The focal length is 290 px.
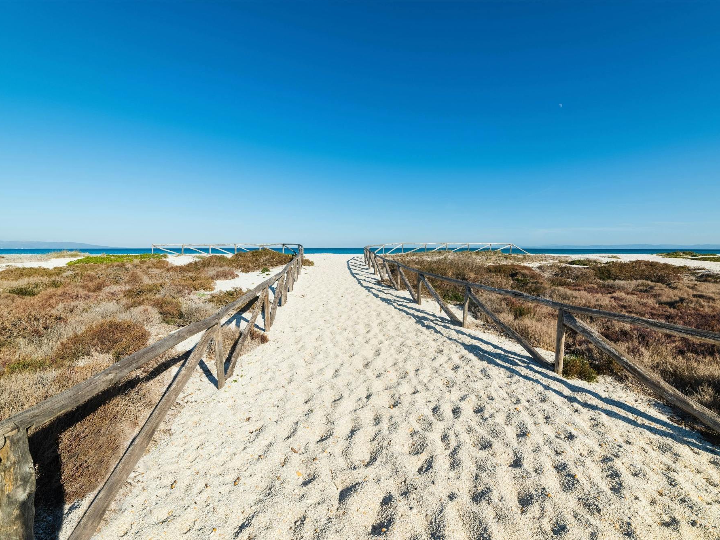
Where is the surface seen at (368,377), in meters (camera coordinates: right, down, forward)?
(0.15, 1.79, 4.78)

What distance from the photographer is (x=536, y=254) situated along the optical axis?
35.2 metres

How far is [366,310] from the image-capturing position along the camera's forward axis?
899 centimetres

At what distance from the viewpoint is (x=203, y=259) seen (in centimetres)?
2031

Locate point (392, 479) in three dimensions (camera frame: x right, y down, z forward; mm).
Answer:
(310, 2015, 2752)

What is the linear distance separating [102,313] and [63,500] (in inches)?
228

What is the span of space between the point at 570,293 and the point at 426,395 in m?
8.66

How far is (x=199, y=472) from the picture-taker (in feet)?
9.43

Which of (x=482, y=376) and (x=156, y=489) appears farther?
(x=482, y=376)

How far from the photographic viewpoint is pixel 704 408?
312 cm

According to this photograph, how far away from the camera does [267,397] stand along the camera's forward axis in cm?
423

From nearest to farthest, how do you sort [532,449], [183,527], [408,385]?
[183,527]
[532,449]
[408,385]

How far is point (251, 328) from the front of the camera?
6.05 m

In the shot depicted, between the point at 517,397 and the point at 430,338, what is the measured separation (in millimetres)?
2505

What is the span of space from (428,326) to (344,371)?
10.2ft

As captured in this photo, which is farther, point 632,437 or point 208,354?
point 208,354

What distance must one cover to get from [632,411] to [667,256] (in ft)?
128

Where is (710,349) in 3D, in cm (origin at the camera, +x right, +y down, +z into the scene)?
(619, 143, 502)

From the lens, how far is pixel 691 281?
1332 cm

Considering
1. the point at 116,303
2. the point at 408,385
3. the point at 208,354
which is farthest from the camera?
the point at 116,303

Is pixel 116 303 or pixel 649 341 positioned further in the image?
pixel 116 303

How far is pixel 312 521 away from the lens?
238 cm

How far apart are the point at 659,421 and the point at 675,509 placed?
1.55m
